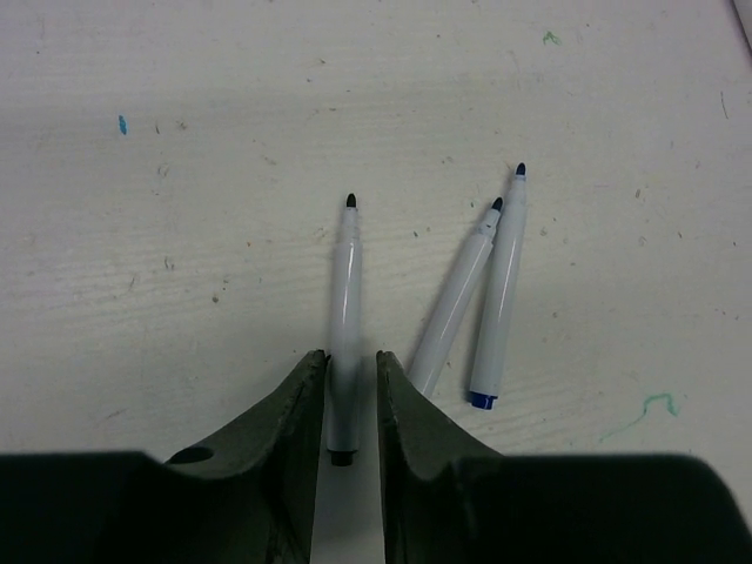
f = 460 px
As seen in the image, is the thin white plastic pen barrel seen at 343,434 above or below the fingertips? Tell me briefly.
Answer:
The thin white plastic pen barrel seen at 343,434 appears below the fingertips in the image.
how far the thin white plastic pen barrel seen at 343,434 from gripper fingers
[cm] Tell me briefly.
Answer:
It's 2.4 centimetres.
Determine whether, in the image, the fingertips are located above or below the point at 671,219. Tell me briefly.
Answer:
In the image, the fingertips are below the point at 671,219.
